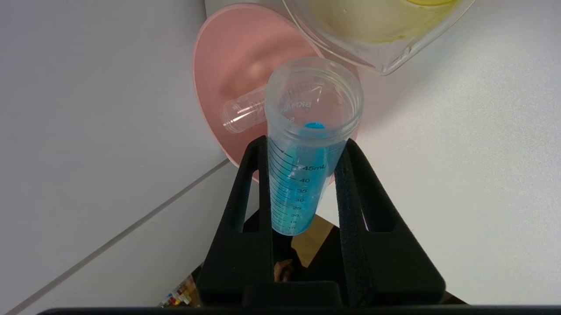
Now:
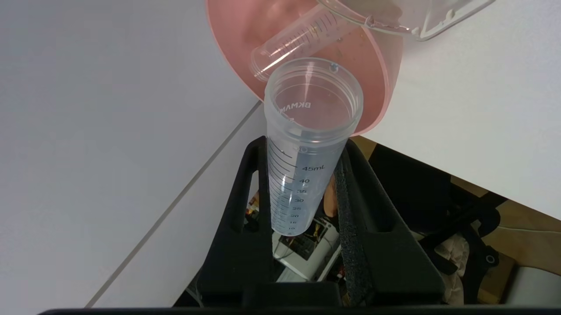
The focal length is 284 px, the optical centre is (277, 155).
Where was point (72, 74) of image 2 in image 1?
[35, 76]
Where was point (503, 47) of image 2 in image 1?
[440, 134]
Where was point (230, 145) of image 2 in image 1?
[178, 203]
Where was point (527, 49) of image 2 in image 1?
[458, 137]
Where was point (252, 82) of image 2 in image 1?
[220, 133]
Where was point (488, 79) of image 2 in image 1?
[429, 161]
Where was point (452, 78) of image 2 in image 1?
[400, 157]
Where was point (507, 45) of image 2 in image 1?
[443, 131]
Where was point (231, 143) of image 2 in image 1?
[180, 201]
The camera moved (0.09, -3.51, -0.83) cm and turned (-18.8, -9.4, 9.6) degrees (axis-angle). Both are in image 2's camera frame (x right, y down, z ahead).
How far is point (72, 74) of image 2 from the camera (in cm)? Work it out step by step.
Same point in image 1: (35, 76)
Lens distortion: small
Without the rotation = (35, 76) rotated by (18.8, 9.4, -9.6) degrees = (66, 21)
Parallax in y = 21 − 74 = -53 px
Pixels from centre = 21 − 155 = -134 px
Depth = (focal length × move down − pixels from centre × move ahead) / parallax = (284 × (-3.51) − (-134) × (-0.83)) / (-53) = (-996.84 − 111.22) / (-53) = -1108.06 / (-53) = 20.9 cm
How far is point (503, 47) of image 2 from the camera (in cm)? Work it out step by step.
Same point in image 1: (440, 134)
Lens distortion: small
Without the rotation = (440, 134) rotated by (18.8, 9.4, -9.6) degrees = (516, -15)
Parallax in y = -15 − 47 = -62 px
Pixels from centre = -15 − 155 = -170 px
Depth = (focal length × move down − pixels from centre × move ahead) / parallax = (284 × (-3.51) − (-170) × (-0.83)) / (-62) = (-996.84 − 141.1) / (-62) = -1137.94 / (-62) = 18.4 cm
